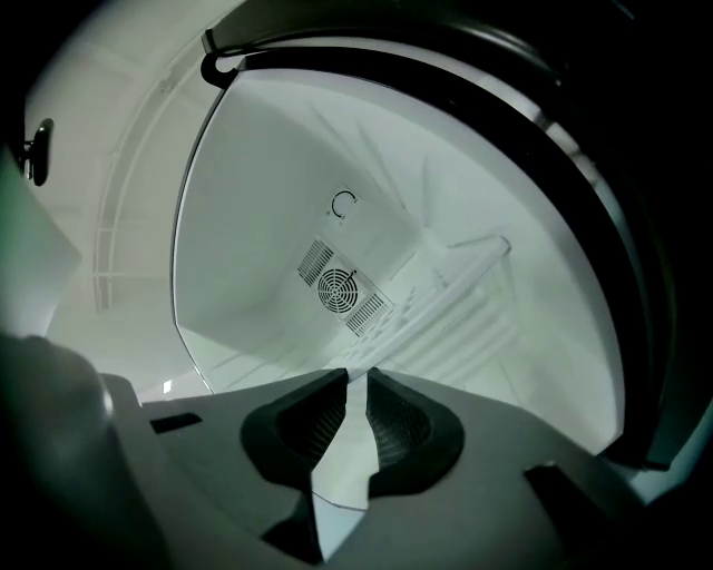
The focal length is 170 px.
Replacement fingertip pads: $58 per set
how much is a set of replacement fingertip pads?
A set of replacement fingertip pads costs $58.
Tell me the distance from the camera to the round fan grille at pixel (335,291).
295 millimeters
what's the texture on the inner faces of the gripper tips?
They have a ridged, grippy texture.
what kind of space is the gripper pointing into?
a white, empty-looking appliance interior
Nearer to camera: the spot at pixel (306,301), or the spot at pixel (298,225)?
the spot at pixel (298,225)
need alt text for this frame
Wrist-camera view of a gripper with dark fingertips in front of an open white compartment with vents at the back.
